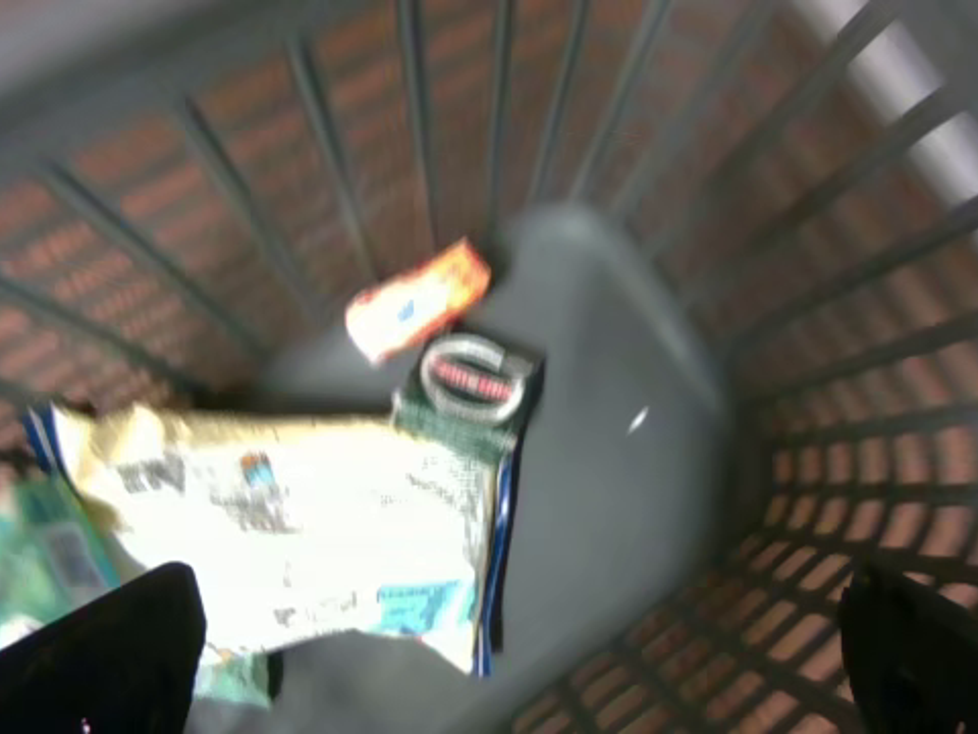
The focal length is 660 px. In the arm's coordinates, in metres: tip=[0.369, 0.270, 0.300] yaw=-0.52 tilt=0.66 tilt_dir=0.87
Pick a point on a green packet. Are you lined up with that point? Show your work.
Green packet: at (33, 567)
Where the gripper would land, going straight down: (446, 529)
Offset right in the image: about -0.158 m
Offset up in the image: about -0.013 m
Image right, in the arm's axes = (cos(yaw), sin(yaw)) = (cos(-0.52), sin(-0.52)) = (0.868, -0.497)
Image up, in the arm's axes = (-sin(yaw), cos(yaw)) = (0.497, 0.868)
Move = offset right * image right + offset up * image up = -0.158 * (0.868, -0.497) + (-0.013) * (0.497, 0.868) = (-0.144, 0.067) m
Goal = tip + move = (0.369, 0.270) + (-0.144, 0.067) = (0.225, 0.337) m
Distance to move = sqrt((-0.144)^2 + 0.067^2) = 0.159 m
Lined up (within 0.02 m)? 0.159 >= 0.02, so no
